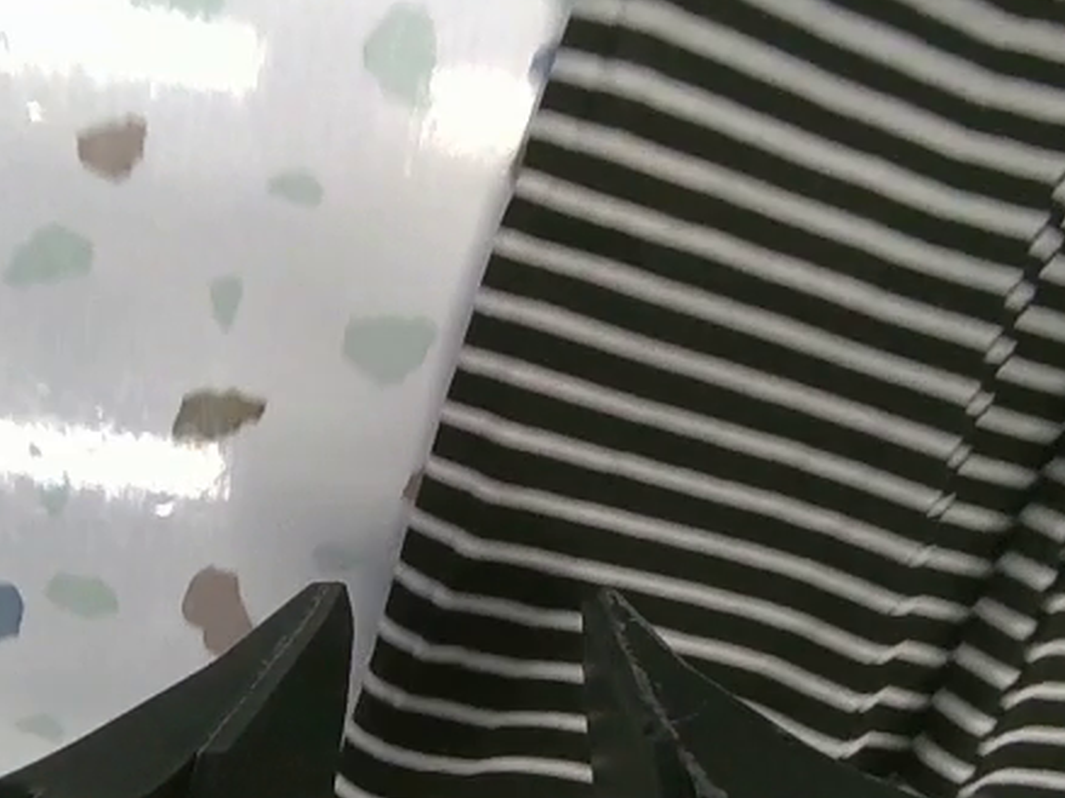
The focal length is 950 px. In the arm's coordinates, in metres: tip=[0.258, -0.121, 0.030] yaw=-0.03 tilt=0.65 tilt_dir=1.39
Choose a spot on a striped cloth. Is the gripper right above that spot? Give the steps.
Striped cloth: at (869, 355)
Spot straight below the gripper: (455, 569)
Offset right in the image ≈ 0.074 m
Offset up in the image ≈ 0.036 m
Image right, in the arm's axes = (cos(yaw), sin(yaw)) = (cos(-0.03), sin(-0.03)) = (1.000, -0.030)
Image up, in the arm's axes = (-sin(yaw), cos(yaw)) = (0.030, 1.000)
Move = offset right · image right + offset up · image up = 0.074 · (1.000, -0.030) + 0.036 · (0.030, 1.000) = (0.075, 0.034) m
New position = tip + move = (0.258, -0.121) + (0.075, 0.034) = (0.333, -0.087) m
Distance to move = √(0.075² + 0.034²) = 0.082 m
Lined up (within 0.02 m)? 0.082 ≥ 0.02, so no
